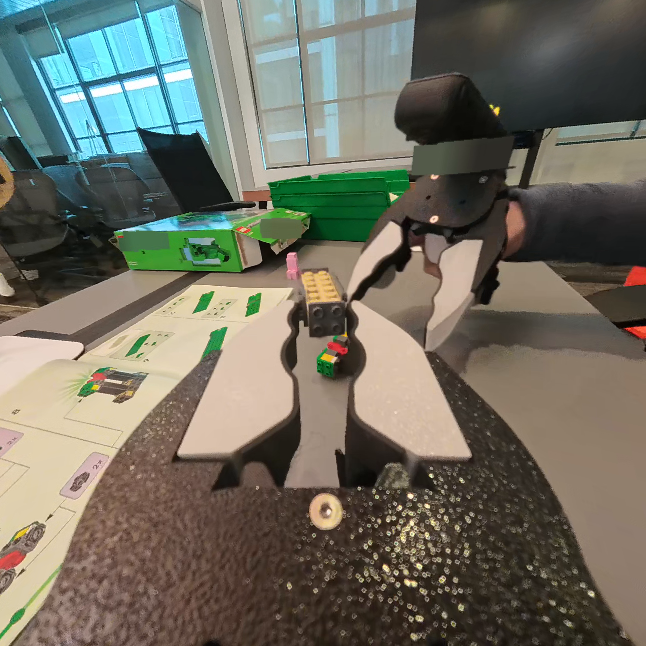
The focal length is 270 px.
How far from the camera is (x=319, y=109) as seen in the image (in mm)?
3638

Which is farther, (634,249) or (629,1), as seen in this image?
(629,1)

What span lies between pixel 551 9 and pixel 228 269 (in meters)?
2.974

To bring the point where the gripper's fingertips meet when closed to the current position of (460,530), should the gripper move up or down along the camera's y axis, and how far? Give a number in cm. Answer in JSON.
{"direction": "down", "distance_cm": 4.5}

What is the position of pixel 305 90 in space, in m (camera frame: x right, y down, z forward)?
(-0.229, -3.077, 3.579)

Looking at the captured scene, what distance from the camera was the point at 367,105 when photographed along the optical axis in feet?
11.406

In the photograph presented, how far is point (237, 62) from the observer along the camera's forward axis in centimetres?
355.2

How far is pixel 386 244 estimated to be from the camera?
0.249 meters

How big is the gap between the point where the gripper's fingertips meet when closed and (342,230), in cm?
50.9

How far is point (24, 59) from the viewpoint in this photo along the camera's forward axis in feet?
12.344

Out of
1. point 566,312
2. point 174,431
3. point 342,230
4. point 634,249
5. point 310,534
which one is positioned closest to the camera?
point 310,534

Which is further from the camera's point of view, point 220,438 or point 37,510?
point 37,510

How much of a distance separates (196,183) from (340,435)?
4.931ft

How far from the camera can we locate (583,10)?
1.798 metres

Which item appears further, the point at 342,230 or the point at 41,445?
the point at 342,230

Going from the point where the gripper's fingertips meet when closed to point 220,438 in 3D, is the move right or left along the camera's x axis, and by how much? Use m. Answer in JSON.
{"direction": "left", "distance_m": 0.025}

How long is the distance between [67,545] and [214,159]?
4.697m

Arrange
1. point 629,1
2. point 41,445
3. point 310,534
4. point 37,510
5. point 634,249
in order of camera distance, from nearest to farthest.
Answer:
point 310,534 → point 37,510 → point 41,445 → point 634,249 → point 629,1

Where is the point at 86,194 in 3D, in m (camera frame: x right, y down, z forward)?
(-2.505, -1.355, 2.868)

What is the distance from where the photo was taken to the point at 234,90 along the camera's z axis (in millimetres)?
3664

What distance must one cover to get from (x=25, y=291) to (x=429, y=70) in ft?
12.689

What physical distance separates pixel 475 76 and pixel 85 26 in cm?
496.0

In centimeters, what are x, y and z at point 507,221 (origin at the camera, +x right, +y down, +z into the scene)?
(16.5, -9.1, 24.2)

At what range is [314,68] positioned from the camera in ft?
11.281

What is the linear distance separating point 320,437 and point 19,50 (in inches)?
261.75

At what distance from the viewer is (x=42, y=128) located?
4140 millimetres

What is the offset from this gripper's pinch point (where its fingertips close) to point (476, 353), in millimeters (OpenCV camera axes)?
(145, 37, 113)
